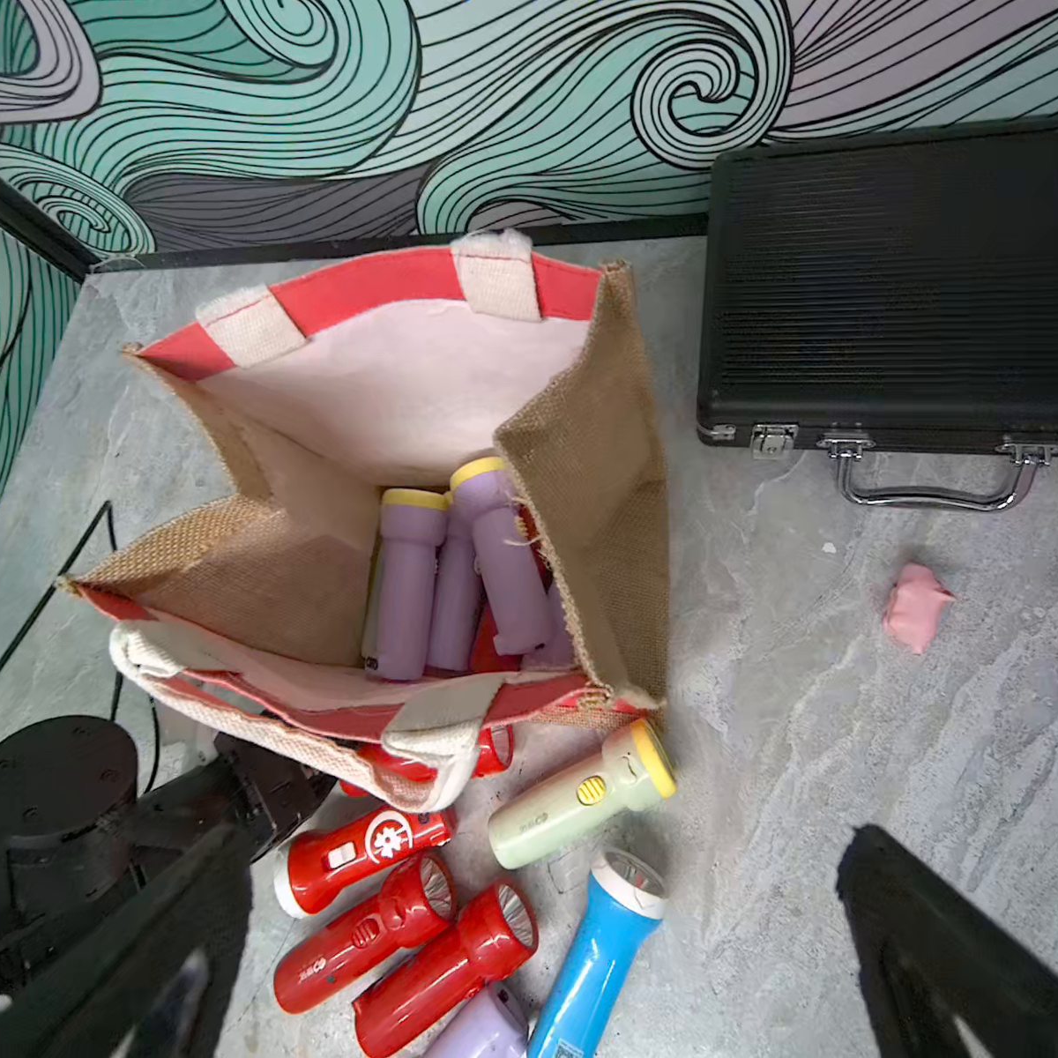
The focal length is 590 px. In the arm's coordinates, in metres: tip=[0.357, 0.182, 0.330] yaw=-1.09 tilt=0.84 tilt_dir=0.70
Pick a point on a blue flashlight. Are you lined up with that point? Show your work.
Blue flashlight: pixel (626, 890)
Where the gripper would land if lowered straight down: (643, 786)
Offset right in the picture ≈ -0.014 m
Offset up in the picture ≈ -0.053 m
Picture right, in the arm's axes = (cos(yaw), sin(yaw)) = (cos(-1.09), sin(-1.09)) = (0.462, -0.887)
Picture up, in the arm's axes = (-sin(yaw), cos(yaw)) = (0.887, 0.462)
Move = offset right * picture right + offset up * picture up = -0.014 * (0.462, -0.887) + (-0.053) * (0.887, 0.462) = (-0.053, -0.012) m
Goal = tip + move = (0.357, 0.182) + (-0.053, -0.012) = (0.304, 0.170) m
Length of the move = sqrt((-0.053)^2 + (-0.012)^2) = 0.054 m
Lined up (within 0.02 m)? 0.054 >= 0.02, so no
